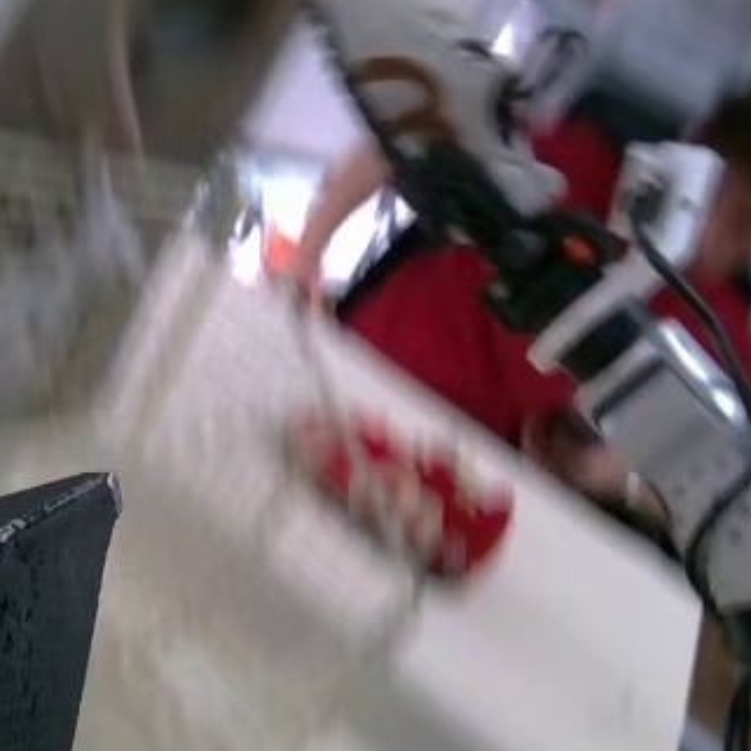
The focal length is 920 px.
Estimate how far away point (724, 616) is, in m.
0.39
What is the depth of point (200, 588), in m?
0.41
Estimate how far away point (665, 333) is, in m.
0.39
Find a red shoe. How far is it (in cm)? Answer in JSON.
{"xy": [412, 499], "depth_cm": 52.7}
